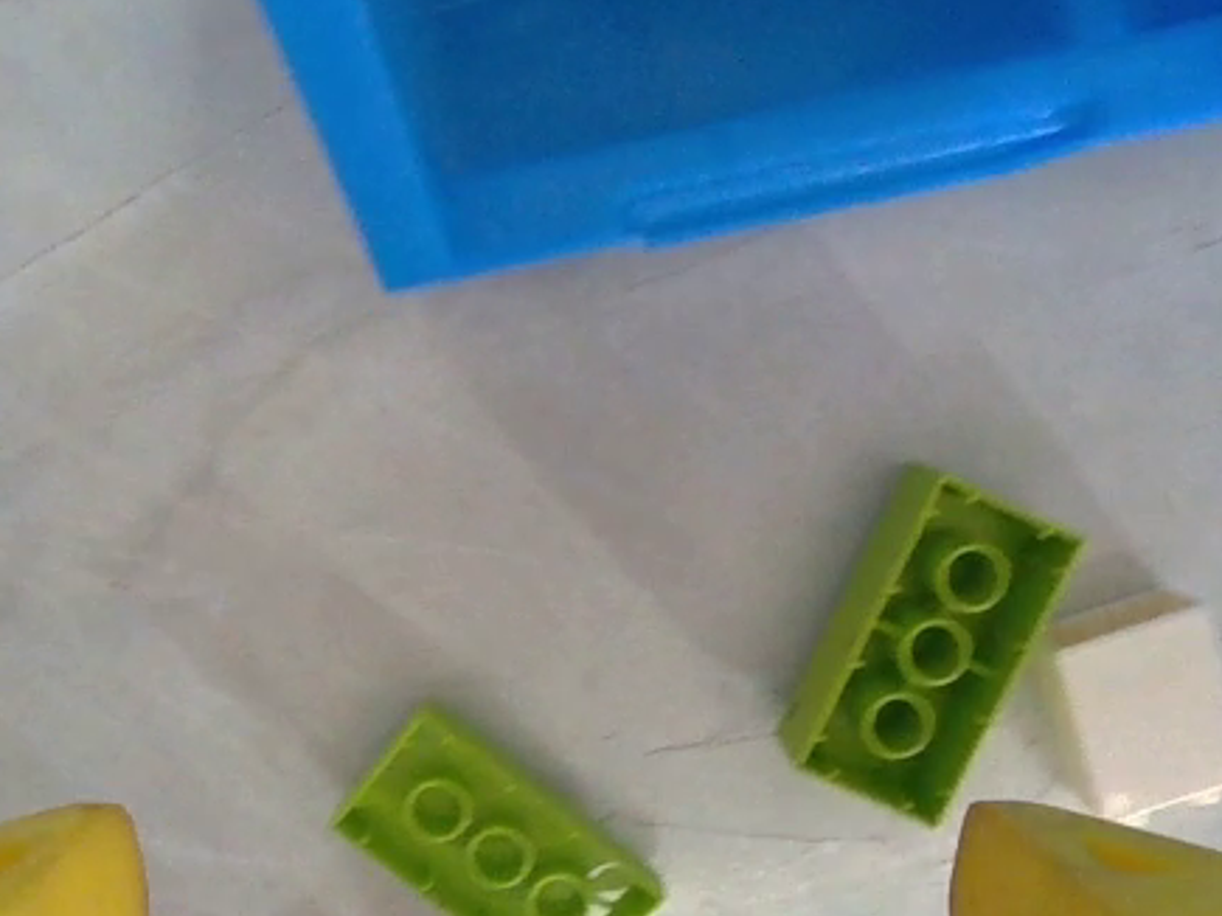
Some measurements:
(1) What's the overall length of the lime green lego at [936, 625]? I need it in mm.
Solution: 63 millimeters
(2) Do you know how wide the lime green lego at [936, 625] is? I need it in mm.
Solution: 34 millimeters
